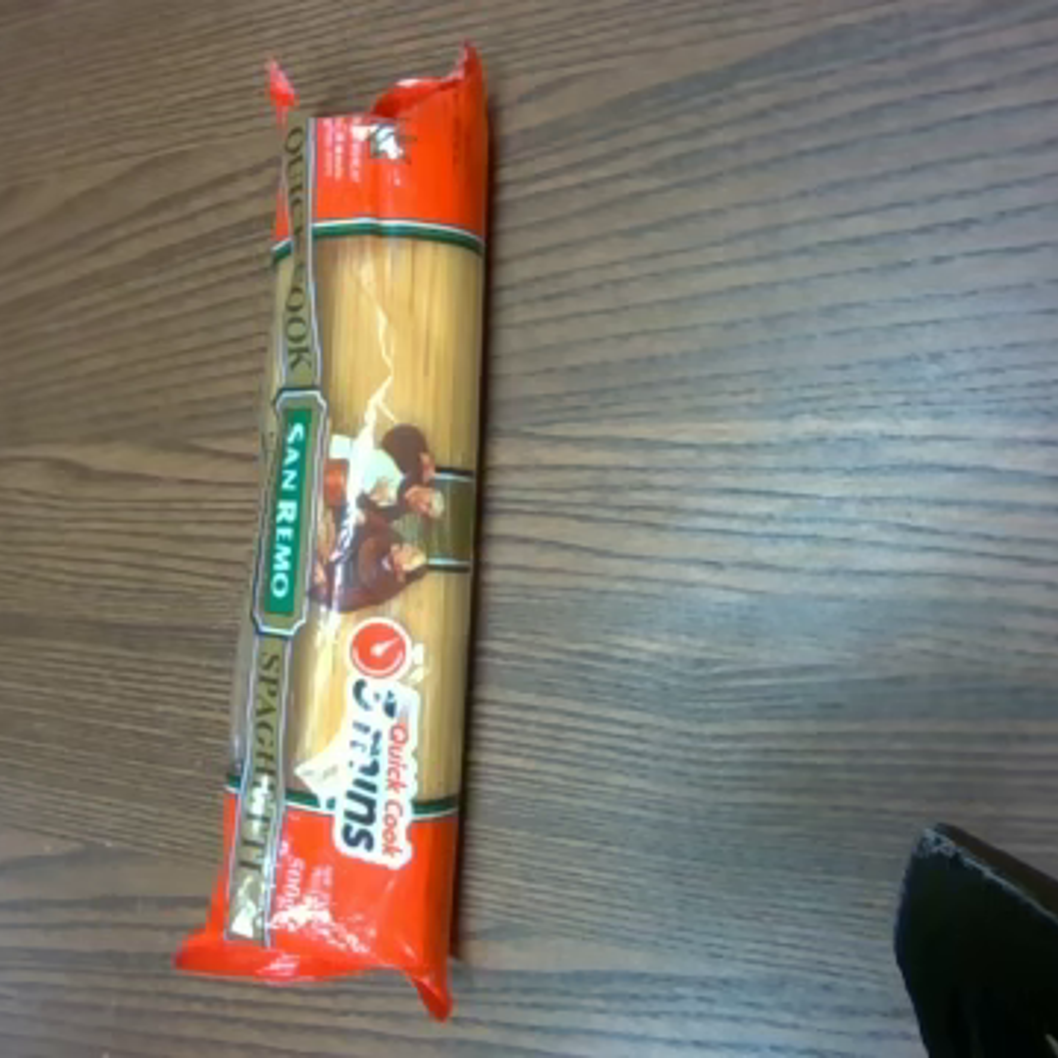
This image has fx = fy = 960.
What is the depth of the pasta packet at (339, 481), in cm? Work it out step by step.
Actual span ≈ 27.4 cm
Endpoints: (314, 976), (358, 116)
Span in pixels = √((358 − 314)² + (976 − 116)²) = 861 px
Depth = focal length × actual span / span in pixels = 960 × 27.4 / 861 = 30.6 cm
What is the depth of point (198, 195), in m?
0.39
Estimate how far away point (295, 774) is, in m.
0.30
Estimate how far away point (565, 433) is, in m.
0.32
